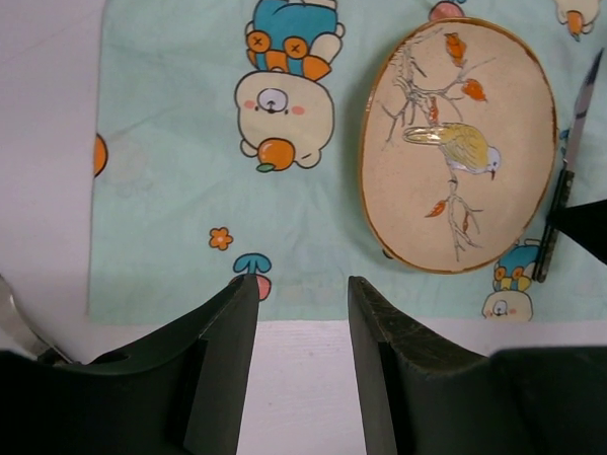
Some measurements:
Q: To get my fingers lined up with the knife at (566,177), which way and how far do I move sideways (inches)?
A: Probably 10.1 in to the right.
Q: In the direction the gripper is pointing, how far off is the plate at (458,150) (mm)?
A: It's 182 mm.
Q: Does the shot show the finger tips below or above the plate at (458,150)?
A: In the shot, the finger tips are below the plate at (458,150).
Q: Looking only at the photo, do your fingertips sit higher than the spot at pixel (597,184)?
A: No.
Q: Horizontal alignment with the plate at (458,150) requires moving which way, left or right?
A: I'm going with right.
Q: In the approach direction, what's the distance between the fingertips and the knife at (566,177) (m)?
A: I'd say 0.211 m.
